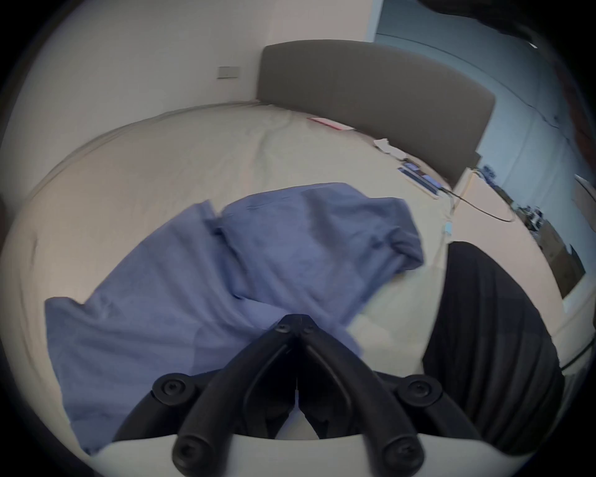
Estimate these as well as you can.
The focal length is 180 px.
Say the depth of the point at (x=195, y=189).
=> Approximately 23.3 centimeters.
From the camera, how far is the point at (x=411, y=311)?
=> Approximately 16.2 centimeters.
How much more distant from the viewpoint is the point at (x=194, y=188) than the point at (x=377, y=361)?
=> Approximately 11.0 centimeters.
